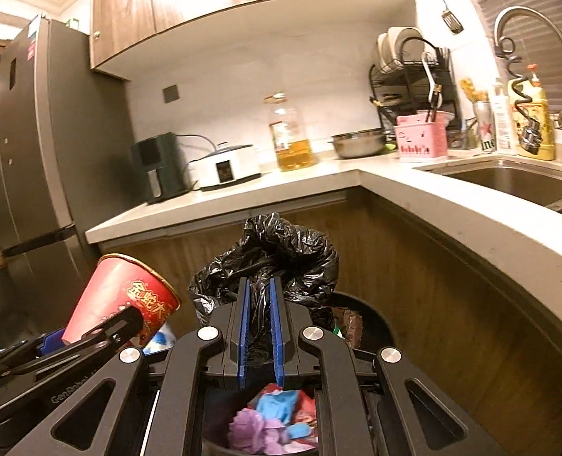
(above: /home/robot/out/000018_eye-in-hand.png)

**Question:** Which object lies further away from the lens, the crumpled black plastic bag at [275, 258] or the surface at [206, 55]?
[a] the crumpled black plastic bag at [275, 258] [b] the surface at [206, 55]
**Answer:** [b]

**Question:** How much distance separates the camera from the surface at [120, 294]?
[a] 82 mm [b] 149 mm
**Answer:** [b]

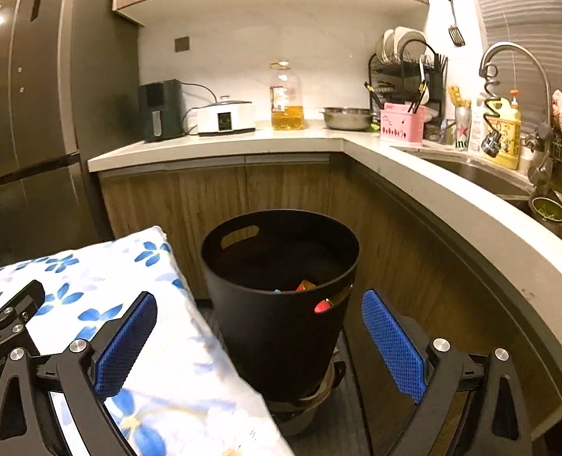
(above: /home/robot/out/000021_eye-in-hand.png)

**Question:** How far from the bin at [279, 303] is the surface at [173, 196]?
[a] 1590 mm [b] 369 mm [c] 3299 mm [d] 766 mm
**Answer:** [d]

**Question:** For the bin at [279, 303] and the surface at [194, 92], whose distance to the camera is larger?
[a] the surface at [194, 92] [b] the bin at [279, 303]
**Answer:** [a]

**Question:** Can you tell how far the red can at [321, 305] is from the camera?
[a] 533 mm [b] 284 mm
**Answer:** [b]

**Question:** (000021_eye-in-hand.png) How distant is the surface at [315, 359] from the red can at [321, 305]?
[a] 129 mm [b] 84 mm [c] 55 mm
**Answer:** [a]

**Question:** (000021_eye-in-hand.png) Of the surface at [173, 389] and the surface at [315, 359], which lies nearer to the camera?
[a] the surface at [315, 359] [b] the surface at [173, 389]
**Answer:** [b]

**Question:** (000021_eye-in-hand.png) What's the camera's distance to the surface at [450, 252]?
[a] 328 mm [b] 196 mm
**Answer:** [a]

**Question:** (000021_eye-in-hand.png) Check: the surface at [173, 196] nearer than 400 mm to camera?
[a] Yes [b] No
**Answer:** [b]

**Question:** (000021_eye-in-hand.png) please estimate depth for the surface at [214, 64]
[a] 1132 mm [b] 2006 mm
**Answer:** [a]

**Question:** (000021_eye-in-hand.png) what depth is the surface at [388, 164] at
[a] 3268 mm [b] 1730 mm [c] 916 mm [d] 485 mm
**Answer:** [d]

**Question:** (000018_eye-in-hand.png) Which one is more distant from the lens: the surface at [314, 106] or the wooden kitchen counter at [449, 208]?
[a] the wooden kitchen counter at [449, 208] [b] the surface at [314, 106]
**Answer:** [b]

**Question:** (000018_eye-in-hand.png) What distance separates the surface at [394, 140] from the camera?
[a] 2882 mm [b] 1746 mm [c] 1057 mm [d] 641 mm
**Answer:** [c]

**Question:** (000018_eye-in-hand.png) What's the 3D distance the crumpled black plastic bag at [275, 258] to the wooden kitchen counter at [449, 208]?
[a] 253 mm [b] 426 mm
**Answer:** [a]

